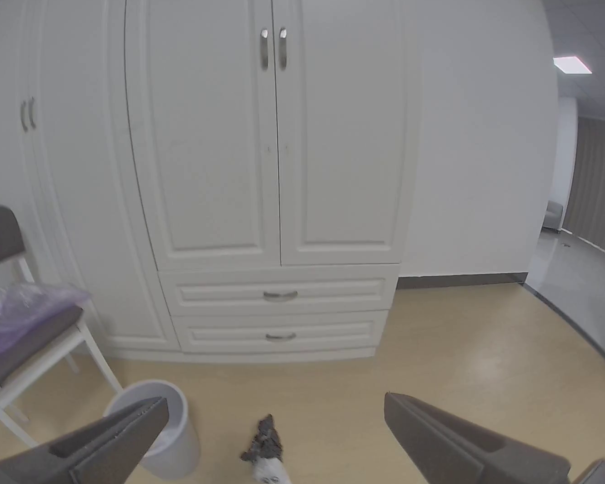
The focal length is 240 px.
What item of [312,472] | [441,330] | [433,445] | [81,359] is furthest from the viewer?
[441,330]

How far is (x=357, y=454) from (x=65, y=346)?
90.6 centimetres

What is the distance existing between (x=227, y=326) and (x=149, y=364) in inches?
17.44

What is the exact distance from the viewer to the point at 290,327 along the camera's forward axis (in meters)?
0.803

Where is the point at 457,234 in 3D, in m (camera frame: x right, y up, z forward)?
(0.998, 0.076, 1.403)

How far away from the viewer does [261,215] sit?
2.156 ft

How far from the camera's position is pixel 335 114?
591mm

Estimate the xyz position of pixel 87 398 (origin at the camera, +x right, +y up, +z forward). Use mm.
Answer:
(-832, -583, 555)

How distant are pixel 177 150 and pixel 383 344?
1.099 metres

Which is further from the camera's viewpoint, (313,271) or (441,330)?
(441,330)

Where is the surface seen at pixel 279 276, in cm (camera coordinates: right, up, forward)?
(-6.9, -10.5, 72.5)

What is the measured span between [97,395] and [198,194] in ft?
2.892

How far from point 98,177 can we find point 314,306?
2.622ft

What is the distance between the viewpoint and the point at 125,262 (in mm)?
638

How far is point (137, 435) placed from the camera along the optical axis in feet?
0.164

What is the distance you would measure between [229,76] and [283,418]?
1.011 meters

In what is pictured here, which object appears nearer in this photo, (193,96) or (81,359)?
(193,96)

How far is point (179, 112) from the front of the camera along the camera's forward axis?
1.740 feet

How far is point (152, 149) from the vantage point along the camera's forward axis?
548 millimetres

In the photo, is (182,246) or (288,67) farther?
(182,246)

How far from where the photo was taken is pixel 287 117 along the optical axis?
1.898 feet

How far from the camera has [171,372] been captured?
2.507 ft

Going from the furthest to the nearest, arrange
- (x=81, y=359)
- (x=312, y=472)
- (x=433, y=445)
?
(x=81, y=359) → (x=312, y=472) → (x=433, y=445)
